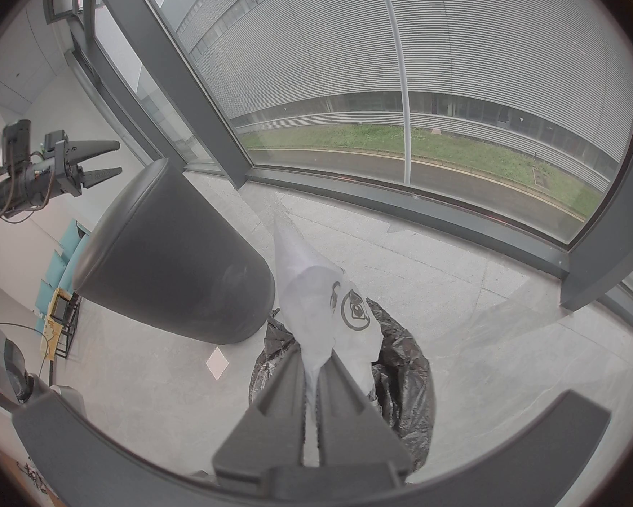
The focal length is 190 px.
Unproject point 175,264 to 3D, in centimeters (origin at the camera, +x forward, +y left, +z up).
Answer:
(25.6, 22.7, -2.0)

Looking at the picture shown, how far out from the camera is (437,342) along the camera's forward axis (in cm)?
35.7

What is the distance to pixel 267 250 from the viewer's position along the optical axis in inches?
25.55

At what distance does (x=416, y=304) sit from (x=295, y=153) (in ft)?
2.245

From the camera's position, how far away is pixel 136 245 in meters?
0.195

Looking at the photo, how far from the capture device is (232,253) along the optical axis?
37.9cm

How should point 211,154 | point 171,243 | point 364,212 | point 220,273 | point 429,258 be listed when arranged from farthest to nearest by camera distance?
point 211,154, point 364,212, point 429,258, point 220,273, point 171,243

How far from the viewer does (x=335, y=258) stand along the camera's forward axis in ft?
1.799

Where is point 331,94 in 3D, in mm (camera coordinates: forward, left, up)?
(411, -46, 431)

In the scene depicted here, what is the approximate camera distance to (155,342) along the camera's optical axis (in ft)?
1.989

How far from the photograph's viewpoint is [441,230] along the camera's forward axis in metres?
0.468

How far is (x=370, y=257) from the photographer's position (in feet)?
1.682

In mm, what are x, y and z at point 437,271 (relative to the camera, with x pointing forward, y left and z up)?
(429, -305, -48)

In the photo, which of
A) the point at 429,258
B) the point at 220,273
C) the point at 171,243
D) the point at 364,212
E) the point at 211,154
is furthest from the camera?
the point at 211,154

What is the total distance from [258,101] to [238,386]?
0.937m

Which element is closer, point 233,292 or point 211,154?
point 233,292

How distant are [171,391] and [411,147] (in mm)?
1093

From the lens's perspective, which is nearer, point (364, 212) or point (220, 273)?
point (220, 273)

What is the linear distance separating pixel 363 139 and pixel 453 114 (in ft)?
0.840

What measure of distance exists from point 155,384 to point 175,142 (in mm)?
1985

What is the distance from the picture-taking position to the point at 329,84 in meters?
0.390

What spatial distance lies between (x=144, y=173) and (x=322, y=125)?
50.9cm

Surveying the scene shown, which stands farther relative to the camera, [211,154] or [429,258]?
[211,154]
